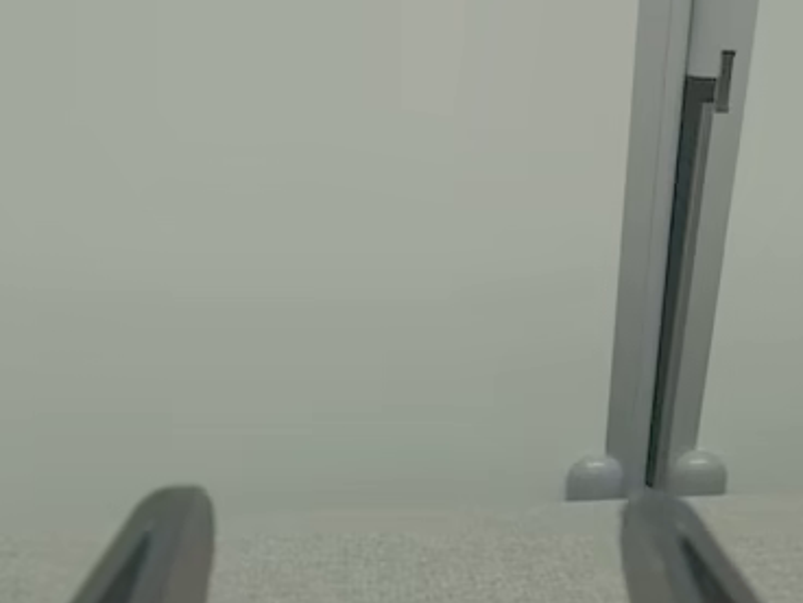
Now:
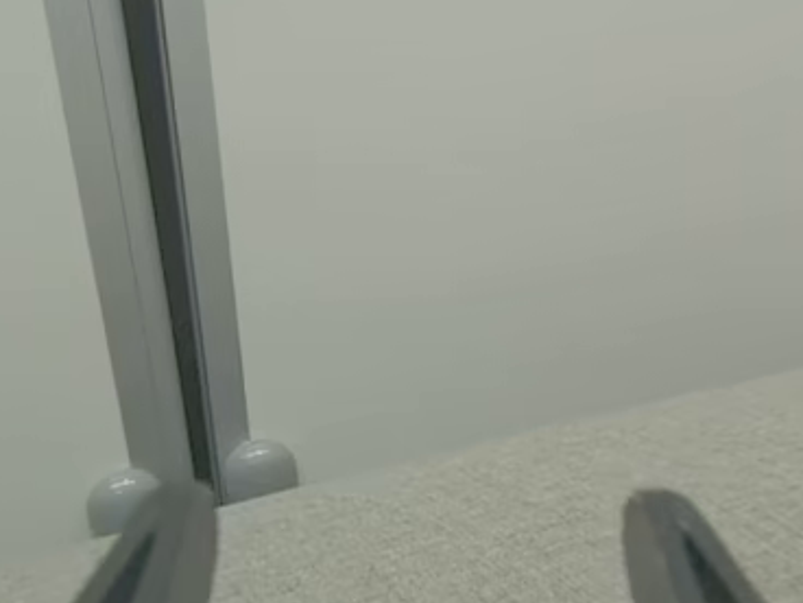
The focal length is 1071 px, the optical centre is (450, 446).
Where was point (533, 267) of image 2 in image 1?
out of view
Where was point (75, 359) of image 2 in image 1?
[588, 369]
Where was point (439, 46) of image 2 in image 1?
out of view
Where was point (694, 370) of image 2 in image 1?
out of view
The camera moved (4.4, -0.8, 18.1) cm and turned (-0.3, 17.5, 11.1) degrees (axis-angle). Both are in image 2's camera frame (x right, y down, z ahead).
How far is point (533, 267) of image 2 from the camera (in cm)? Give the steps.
Match in image 1: out of view, so can't triangulate
Depth by eye ≈ 58.5 cm
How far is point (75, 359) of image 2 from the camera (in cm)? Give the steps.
Match in image 1: (588, 369)
Lens distortion: small
Without the rotation = (588, 369) rotated by (0.3, -17.5, -11.1) degrees = (242, 369)
Disparity in x = 242 - 75 = 167 px
Pixels from centre = 242 - 450 = -208 px
Depth = (focal length × move right - pixels from centre × move ahead) / disparity = (1071 × 4.4 - (-208) × 18.1) / 167 = (4712.4 - (-3764.8)) / 167 = 8477.2 / 167 = 50.8 cm
